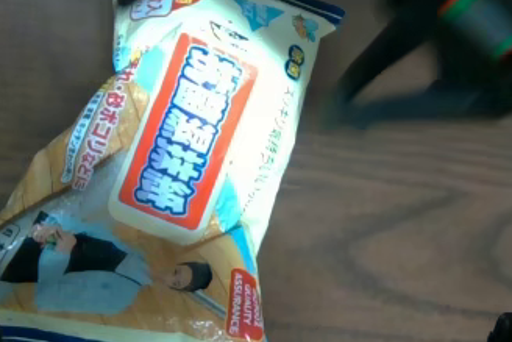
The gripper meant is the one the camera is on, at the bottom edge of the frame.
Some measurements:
Exercise: find the lateral displacement from the fingertips to the snack bag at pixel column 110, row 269.
[A] 5cm to the left [B] 5cm to the right
Answer:
A
Is the gripper going to be short of the snack bag even after moving 14cm in the direction it points?
[A] No [B] Yes
Answer:
A
